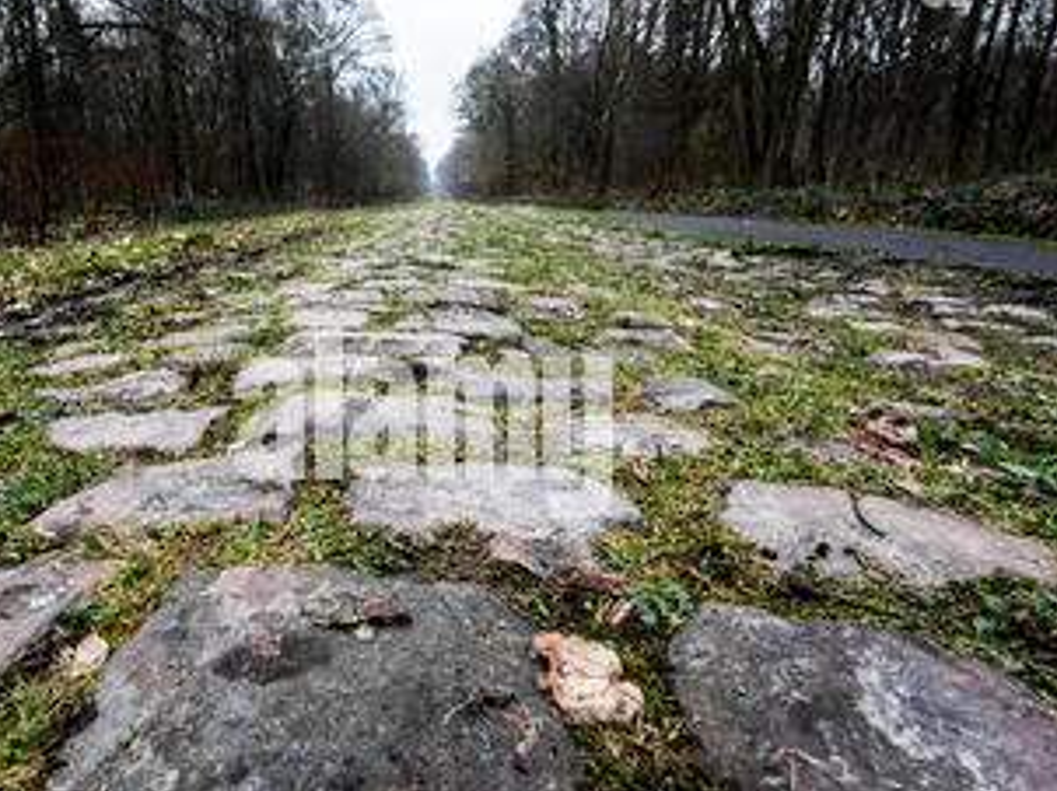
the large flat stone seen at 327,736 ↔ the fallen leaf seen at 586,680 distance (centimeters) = 9.8
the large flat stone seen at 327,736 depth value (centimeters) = 24.9
